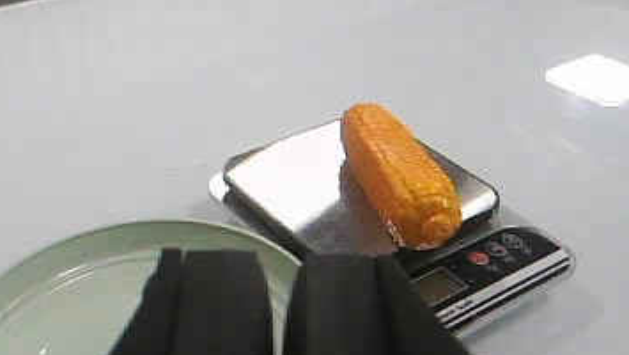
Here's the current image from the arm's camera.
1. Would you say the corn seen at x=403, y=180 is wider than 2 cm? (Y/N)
Y
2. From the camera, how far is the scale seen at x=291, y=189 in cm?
approximately 54.7 cm
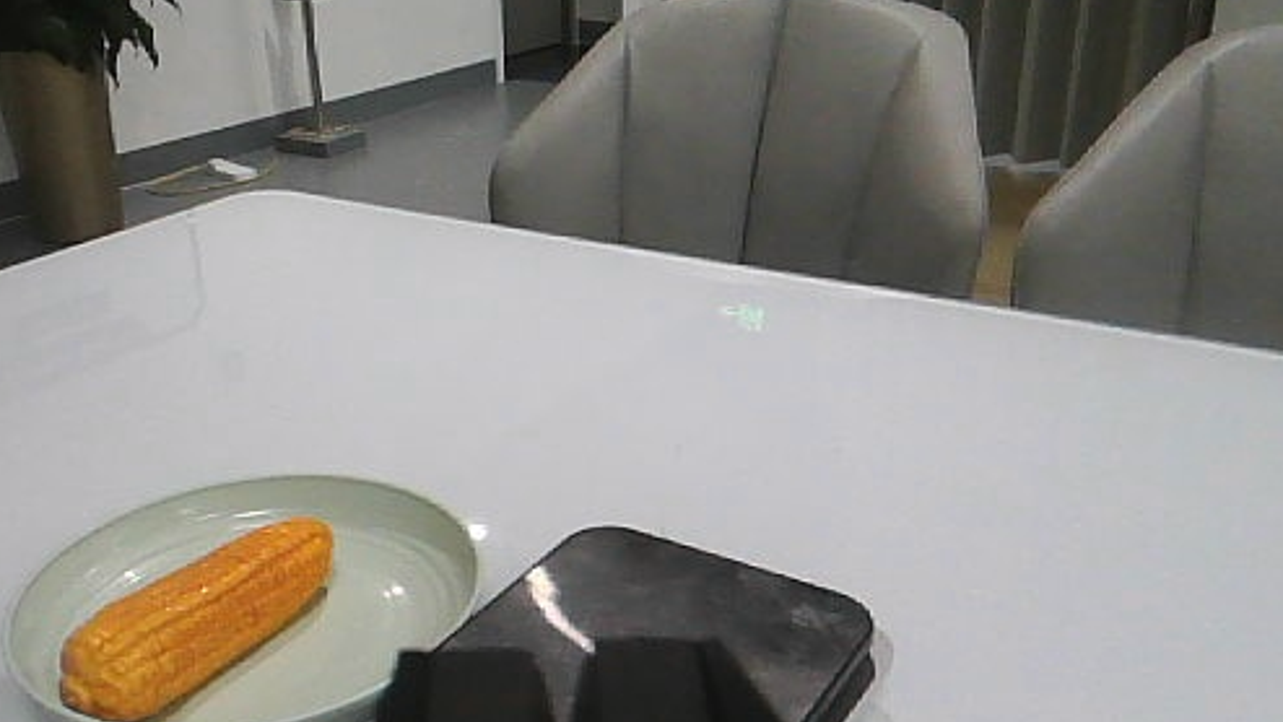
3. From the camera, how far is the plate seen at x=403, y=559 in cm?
approximately 59.3 cm
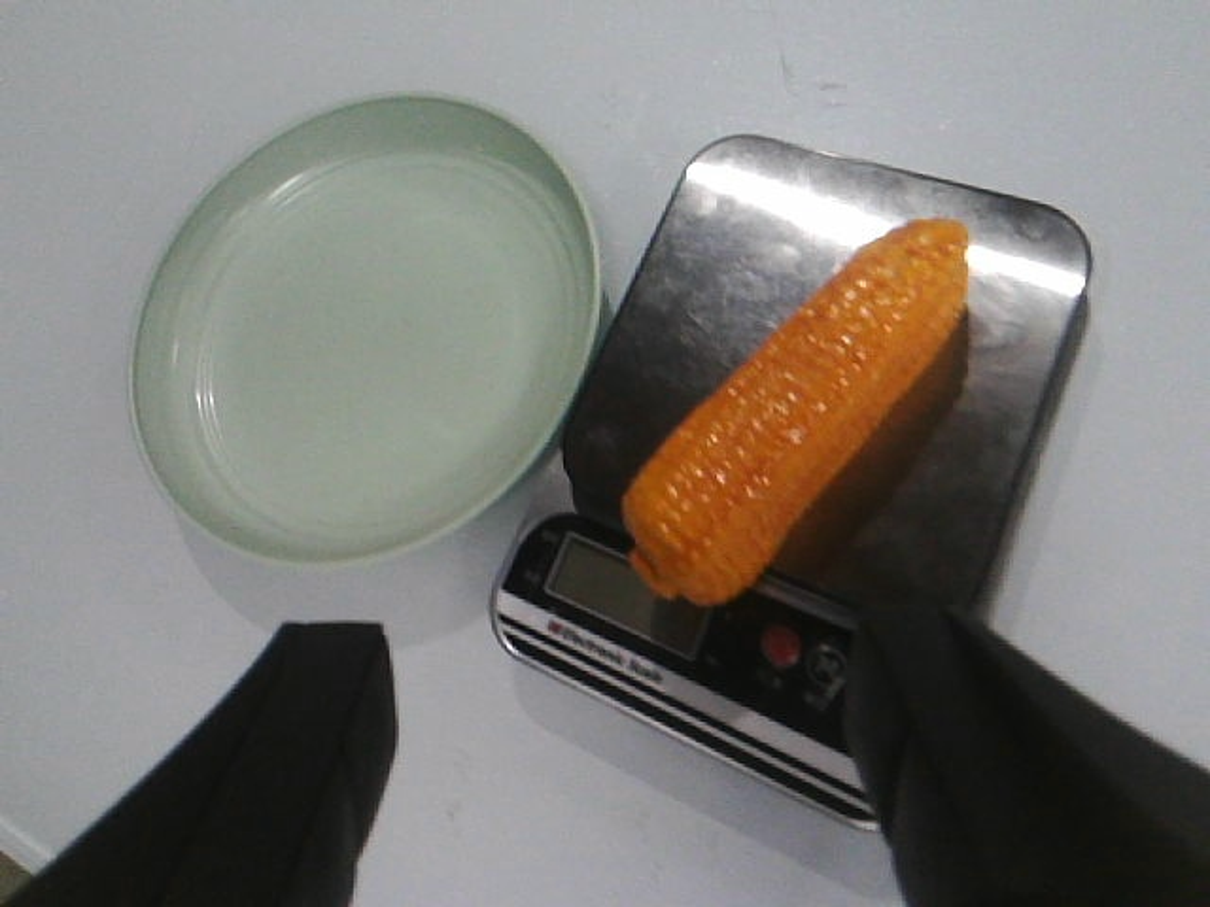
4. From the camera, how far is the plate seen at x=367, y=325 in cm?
approximately 38.1 cm
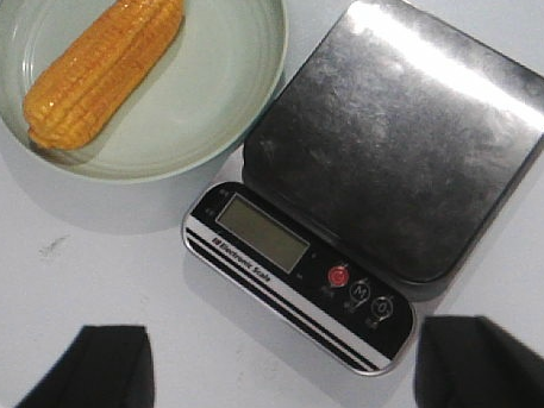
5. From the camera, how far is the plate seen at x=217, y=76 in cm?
approximately 38.4 cm
